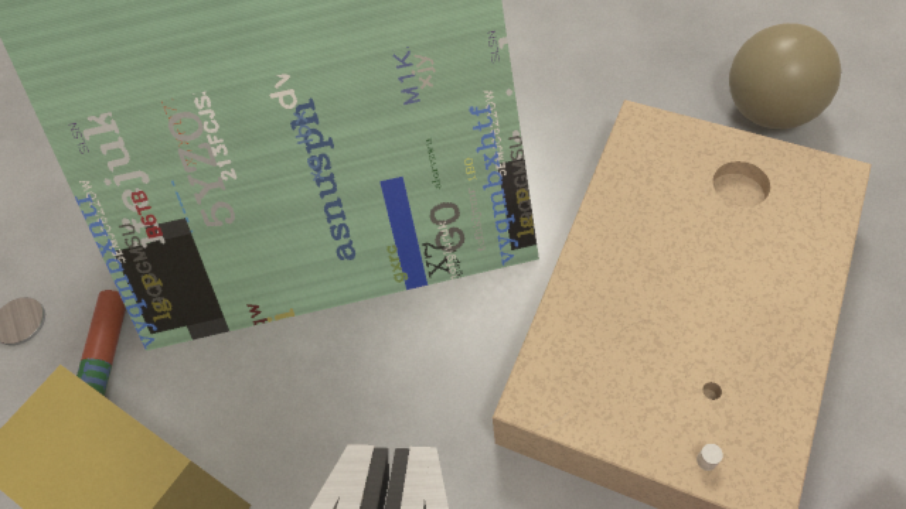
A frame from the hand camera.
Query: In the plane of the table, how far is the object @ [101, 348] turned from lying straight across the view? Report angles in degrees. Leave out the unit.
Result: 89
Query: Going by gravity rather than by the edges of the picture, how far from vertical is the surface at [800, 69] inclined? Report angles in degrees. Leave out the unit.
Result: 54
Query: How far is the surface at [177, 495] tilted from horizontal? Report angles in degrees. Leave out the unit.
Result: 90
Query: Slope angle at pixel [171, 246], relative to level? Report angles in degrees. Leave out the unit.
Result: 59
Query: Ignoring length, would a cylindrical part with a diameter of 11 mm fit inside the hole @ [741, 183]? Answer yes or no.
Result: Yes.
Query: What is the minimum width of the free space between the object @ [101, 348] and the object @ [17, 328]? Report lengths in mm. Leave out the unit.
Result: 23
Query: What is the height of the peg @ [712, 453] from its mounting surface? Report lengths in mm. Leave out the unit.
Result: 7
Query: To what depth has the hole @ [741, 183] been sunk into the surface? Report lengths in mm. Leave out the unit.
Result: 7
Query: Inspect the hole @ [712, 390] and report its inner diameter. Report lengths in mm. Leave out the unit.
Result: 6
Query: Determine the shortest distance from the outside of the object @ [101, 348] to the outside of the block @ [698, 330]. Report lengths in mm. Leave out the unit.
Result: 137
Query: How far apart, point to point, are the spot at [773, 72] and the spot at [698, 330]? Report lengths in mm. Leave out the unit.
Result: 107
